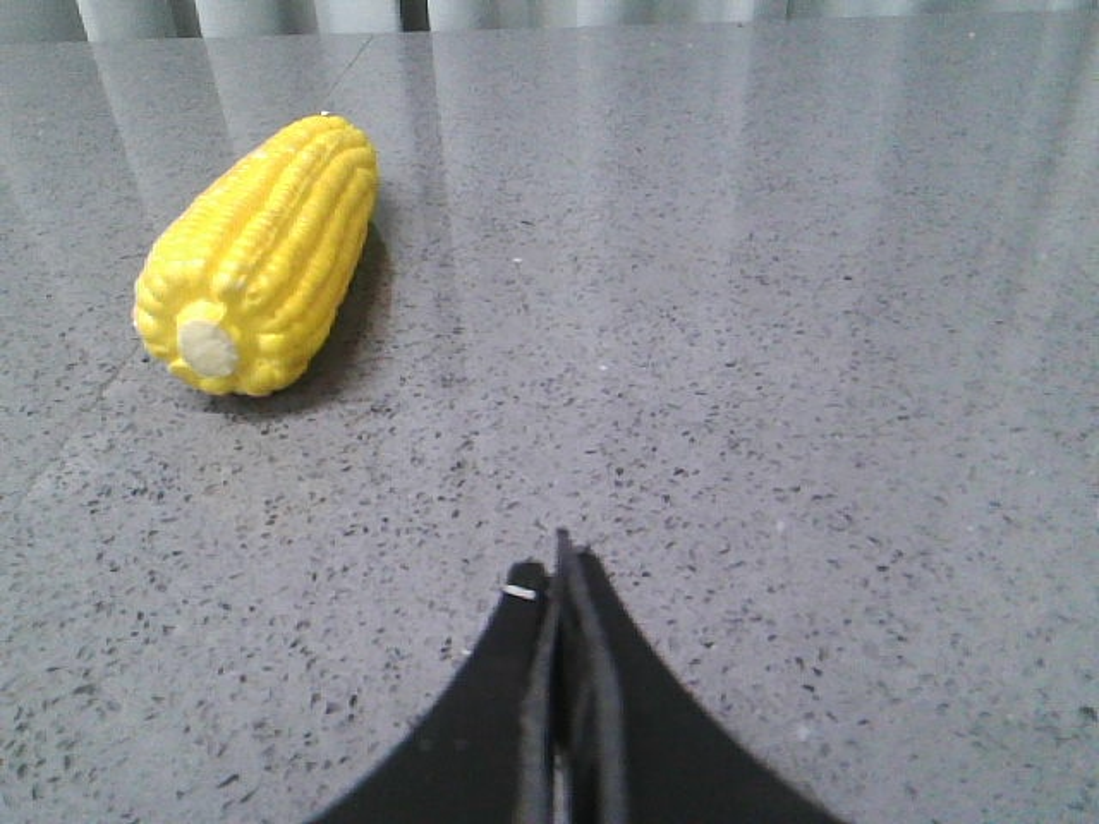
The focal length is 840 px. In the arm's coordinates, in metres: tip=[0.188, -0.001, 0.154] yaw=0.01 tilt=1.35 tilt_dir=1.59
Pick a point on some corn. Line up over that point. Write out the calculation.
Corn: pixel (242, 284)
Going straight down, the gripper lands at: (587, 820)
Error right in the image ≈ -0.081 m
Error up in the image ≈ 0.117 m
Image right, in the arm's axes = (cos(yaw), sin(yaw)) = (cos(0.01), sin(0.01)) = (1.000, 0.010)
Image up, in the arm's axes = (-sin(yaw), cos(yaw)) = (-0.010, 1.000)
Move = error right × image right + error up × image up = -0.081 × (1.000, 0.010) + 0.117 × (-0.010, 1.000) = (-0.082, 0.116) m
Target = tip + move = (0.188, -0.001) + (-0.082, 0.116) = (0.106, 0.115) m
Distance to move = √((-0.082)² + 0.116²) = 0.142 m
Lined up already (within 0.02 m)? 0.142 ≥ 0.02, so no
